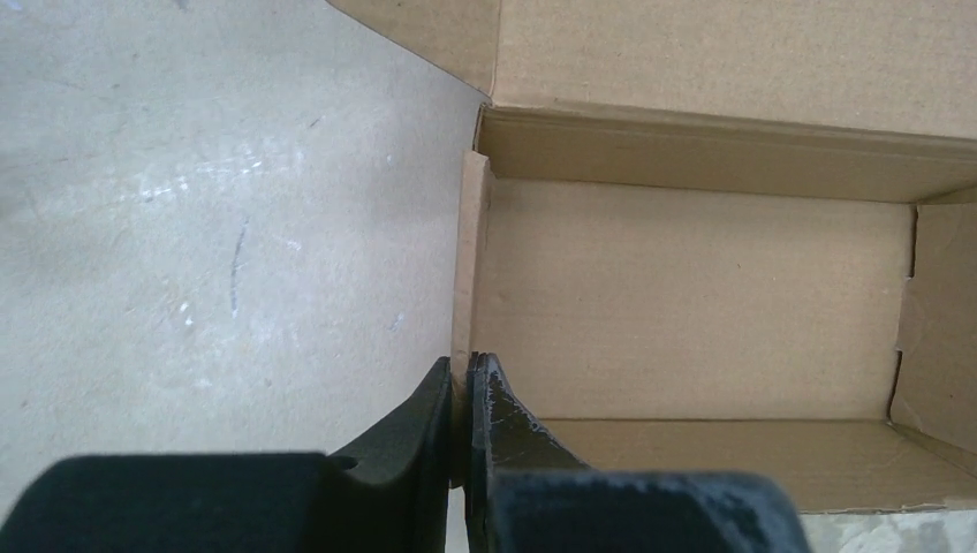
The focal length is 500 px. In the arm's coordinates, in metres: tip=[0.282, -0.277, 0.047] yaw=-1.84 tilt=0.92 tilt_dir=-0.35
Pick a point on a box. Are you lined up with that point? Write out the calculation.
Box: pixel (717, 275)
Going straight down, the gripper lands at: (464, 354)
Error right in the image ≈ 0.097 m
Error up in the image ≈ 0.030 m
Image right, in the arm's axes = (cos(yaw), sin(yaw)) = (cos(-1.84), sin(-1.84)) = (-0.266, -0.964)
Image up, in the arm's axes = (-sin(yaw), cos(yaw)) = (0.964, -0.266)
Move = error right * image right + error up * image up = 0.097 * (-0.266, -0.964) + 0.030 * (0.964, -0.266) = (0.003, -0.101) m
Goal = tip + move = (0.282, -0.277) + (0.003, -0.101) = (0.285, -0.378) m
Length of the move = sqrt(0.003^2 + (-0.101)^2) = 0.101 m
Lined up (within 0.02 m)? 0.101 >= 0.02, so no
